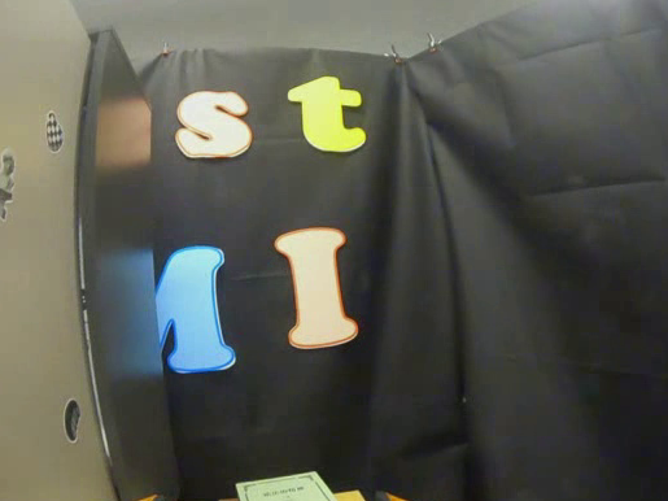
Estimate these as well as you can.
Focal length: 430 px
> Does the spot at pixel (84, 438) appear deeper in the image than the spot at pixel (369, 325)? True or false?
False.
> Is the spot at pixel (436, 403) at less than 29 inches from the camera? True or false?
False.
> the depth at the spot at pixel (165, 286) (inches)?
32.5
